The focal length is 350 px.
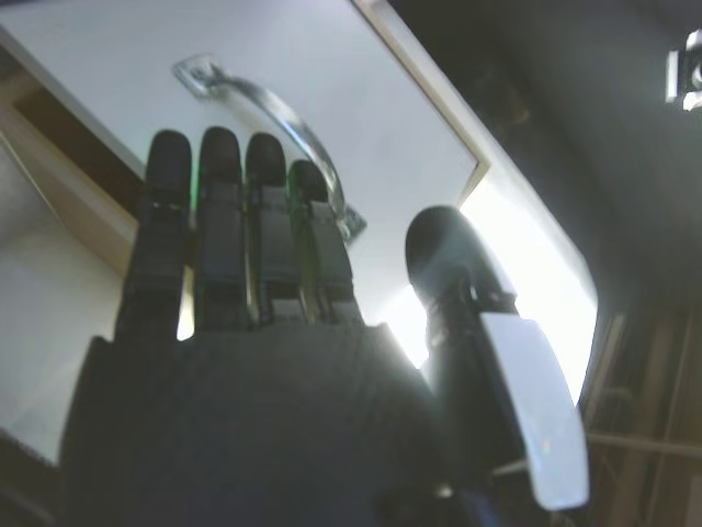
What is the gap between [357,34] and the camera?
12.77 inches

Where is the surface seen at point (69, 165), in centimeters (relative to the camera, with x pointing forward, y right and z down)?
(19.8, -16.7, -7.0)

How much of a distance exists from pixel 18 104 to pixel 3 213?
5.63 inches

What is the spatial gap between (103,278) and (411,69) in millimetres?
388

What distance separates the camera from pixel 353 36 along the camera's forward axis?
32.1cm

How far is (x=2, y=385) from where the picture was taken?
0.313 metres

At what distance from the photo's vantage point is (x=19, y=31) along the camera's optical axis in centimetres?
14.9

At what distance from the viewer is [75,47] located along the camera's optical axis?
164 millimetres

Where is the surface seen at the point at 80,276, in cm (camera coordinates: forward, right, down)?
(35.0, -28.2, -0.7)

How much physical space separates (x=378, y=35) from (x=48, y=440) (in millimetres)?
506

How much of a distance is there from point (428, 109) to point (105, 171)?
29.0 cm

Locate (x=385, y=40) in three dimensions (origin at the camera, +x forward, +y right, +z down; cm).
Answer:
(34.5, 3.3, -24.5)

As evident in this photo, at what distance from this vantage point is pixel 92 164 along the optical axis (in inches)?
8.07

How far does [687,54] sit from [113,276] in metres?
0.565

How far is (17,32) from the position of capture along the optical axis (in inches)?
5.82

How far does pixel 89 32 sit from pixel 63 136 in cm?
6.2

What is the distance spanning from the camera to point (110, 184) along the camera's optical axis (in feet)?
0.688

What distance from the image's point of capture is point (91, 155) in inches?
8.08
